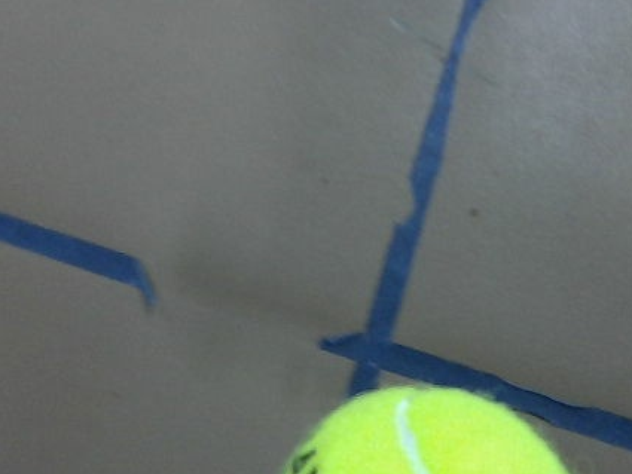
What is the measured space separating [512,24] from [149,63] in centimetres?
14.0

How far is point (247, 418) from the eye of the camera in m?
0.245

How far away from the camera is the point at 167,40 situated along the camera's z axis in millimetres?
268

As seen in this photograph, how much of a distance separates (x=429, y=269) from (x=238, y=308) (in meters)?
0.070

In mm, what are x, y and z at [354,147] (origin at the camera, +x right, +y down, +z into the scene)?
(14, -33, 254)

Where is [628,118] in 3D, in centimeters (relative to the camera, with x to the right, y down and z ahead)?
(11.5, -4.4, 24.5)

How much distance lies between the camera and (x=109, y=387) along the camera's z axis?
252mm

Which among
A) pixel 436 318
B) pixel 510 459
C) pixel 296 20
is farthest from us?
pixel 296 20

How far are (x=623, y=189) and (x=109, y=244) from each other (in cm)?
18.9

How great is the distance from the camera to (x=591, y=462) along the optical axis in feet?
0.758

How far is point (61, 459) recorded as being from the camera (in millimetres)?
251

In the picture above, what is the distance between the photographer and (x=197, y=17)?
268 millimetres

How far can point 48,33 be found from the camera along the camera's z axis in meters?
0.273

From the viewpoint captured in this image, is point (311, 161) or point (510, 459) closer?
point (510, 459)

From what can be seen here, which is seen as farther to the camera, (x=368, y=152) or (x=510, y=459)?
(x=368, y=152)

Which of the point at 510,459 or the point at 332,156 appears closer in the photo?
the point at 510,459

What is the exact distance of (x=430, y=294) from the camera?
0.801 ft

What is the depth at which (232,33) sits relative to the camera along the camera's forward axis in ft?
0.870

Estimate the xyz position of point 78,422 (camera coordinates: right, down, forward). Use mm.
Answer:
(-84, 65, 252)

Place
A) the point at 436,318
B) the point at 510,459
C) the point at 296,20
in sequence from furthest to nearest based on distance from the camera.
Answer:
the point at 296,20
the point at 436,318
the point at 510,459

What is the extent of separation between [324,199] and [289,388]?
6.8cm

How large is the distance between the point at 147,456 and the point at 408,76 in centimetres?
16.6
